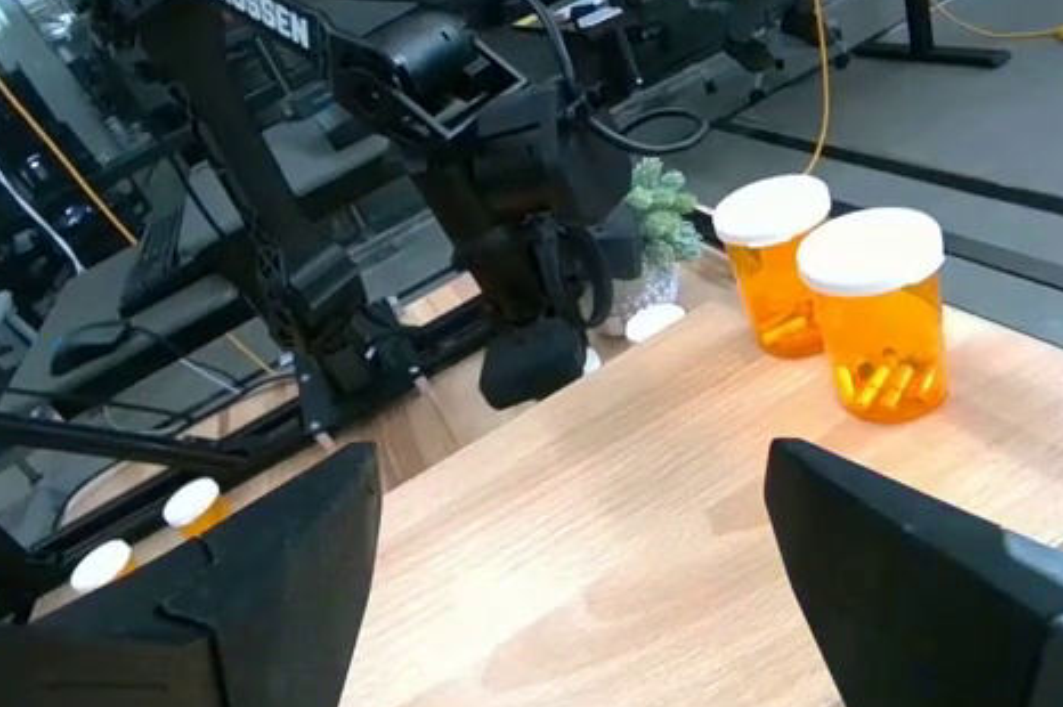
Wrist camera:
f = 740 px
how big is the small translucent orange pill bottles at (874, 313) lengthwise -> 7.7cm
